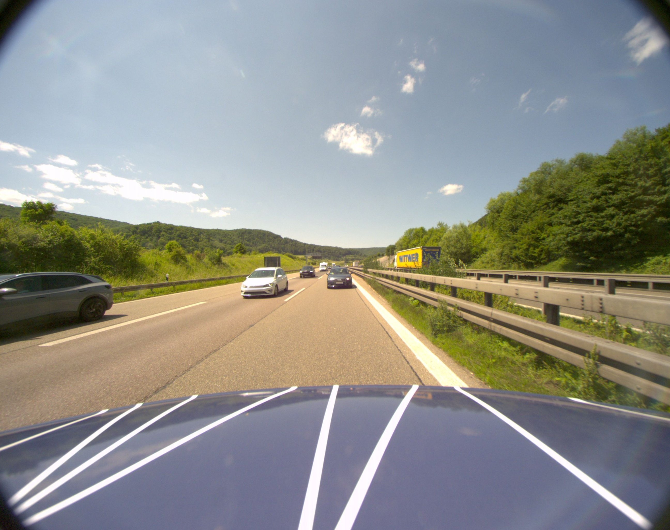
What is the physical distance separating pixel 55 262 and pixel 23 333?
42.5 feet

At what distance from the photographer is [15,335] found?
18.9 feet

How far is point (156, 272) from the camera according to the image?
2077 cm

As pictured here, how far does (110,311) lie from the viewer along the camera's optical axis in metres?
8.12

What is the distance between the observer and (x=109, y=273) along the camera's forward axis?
54.7 ft

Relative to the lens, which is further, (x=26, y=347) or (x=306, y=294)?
(x=306, y=294)

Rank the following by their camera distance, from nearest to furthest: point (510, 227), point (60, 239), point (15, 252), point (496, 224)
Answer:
point (15, 252) < point (60, 239) < point (510, 227) < point (496, 224)

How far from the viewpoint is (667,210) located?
17470 millimetres

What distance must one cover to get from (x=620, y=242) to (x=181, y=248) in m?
40.9

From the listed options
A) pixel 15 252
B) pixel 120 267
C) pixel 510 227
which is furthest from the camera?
pixel 510 227

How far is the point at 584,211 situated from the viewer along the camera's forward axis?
21.7 metres

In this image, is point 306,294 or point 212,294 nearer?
point 306,294

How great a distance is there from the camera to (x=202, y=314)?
8.84 m

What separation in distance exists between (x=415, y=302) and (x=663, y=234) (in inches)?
1025

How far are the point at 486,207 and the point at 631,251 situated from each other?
1190 inches

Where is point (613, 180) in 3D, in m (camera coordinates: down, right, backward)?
(-7.30, 23.35, -19.82)

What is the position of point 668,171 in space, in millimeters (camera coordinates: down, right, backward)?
(-7146, 24810, -17591)

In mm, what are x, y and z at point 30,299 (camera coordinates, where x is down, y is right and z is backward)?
(811, -7898, -6082)

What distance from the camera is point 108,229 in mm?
17755

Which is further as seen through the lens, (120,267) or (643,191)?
(643,191)

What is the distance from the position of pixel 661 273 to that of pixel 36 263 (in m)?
38.1

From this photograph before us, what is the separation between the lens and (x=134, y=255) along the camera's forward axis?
66.1 ft

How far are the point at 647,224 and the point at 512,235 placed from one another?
50.5ft
